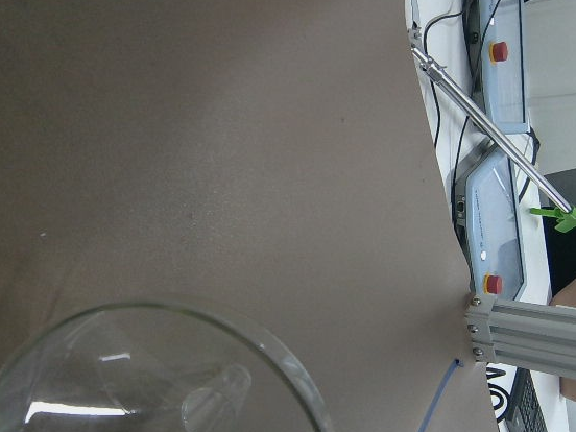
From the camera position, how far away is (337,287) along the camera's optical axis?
308 mm

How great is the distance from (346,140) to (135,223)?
159 mm

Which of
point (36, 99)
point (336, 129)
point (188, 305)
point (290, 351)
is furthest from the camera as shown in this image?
point (336, 129)

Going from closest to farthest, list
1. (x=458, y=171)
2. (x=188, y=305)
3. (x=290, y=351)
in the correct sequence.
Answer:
(x=188, y=305), (x=290, y=351), (x=458, y=171)

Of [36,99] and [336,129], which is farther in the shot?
[336,129]

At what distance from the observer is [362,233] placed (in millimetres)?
328

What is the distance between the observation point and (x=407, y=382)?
0.385 m

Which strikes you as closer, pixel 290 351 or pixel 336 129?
pixel 290 351

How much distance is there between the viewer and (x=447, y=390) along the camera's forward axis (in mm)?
446

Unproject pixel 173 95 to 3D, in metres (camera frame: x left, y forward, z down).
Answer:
(0.049, 0.209, -0.052)

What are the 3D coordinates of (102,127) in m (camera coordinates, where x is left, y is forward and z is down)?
(0.071, 0.186, -0.034)

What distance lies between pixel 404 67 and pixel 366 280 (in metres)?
0.163

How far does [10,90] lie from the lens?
161mm

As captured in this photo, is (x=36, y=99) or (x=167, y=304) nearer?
(x=36, y=99)

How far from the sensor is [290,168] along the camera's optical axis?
0.270m

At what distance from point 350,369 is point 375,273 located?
0.221ft

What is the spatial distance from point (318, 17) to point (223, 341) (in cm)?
19.1

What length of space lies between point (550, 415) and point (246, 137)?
1.324 meters

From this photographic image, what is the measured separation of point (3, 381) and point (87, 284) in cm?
4.1

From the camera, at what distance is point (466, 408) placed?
0.484 m

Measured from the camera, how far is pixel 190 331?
219mm

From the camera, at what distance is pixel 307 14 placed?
0.904 feet

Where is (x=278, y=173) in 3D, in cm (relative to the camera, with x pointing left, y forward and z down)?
(0.5, 26.2, -2.3)
